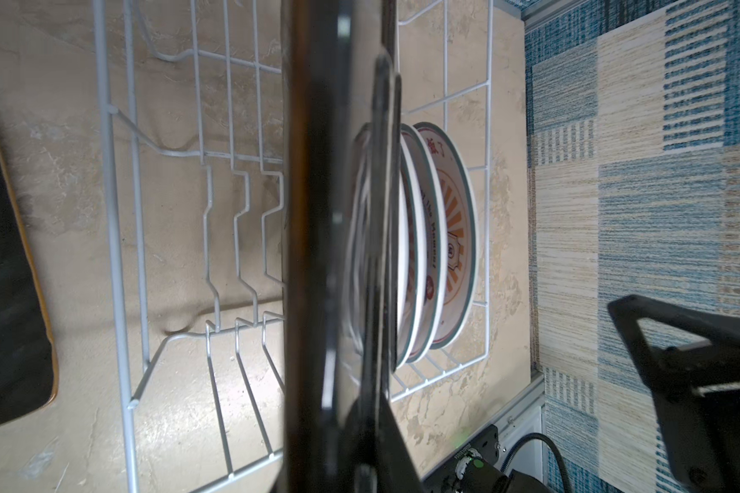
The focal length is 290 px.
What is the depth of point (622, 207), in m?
0.52
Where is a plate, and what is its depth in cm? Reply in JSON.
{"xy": [455, 181], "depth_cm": 19.2}
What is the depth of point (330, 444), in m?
0.06
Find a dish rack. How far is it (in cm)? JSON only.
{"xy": [216, 330], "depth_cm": 27.5}
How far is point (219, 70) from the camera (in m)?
0.27
